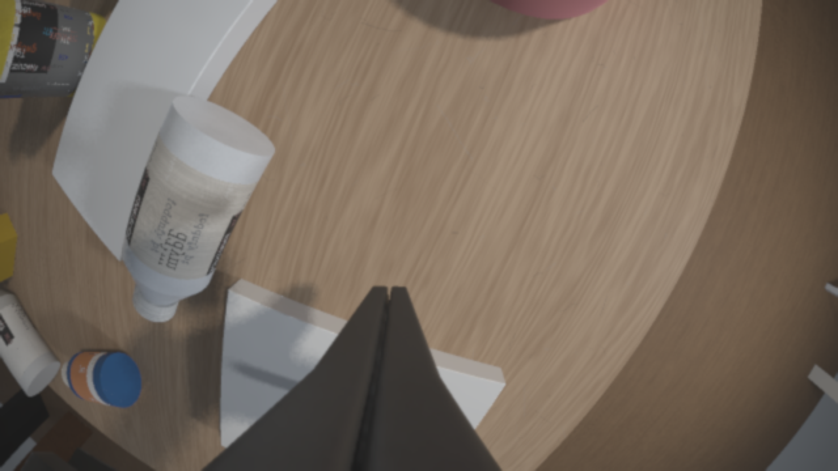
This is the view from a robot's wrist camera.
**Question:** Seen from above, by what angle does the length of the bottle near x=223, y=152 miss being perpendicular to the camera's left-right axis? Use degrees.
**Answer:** 36

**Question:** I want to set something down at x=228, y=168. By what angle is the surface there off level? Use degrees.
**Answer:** 50

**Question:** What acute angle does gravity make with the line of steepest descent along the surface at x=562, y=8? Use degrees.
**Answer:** 0

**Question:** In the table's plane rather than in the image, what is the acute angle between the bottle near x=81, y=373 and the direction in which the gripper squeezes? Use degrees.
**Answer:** 12

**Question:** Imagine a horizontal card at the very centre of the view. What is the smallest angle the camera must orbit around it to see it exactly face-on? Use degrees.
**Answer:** 16

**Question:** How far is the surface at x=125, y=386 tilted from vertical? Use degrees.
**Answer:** 0

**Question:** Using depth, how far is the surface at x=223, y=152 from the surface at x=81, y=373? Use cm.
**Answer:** 26.5

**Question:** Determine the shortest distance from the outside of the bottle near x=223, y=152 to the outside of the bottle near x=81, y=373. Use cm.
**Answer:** 10.7

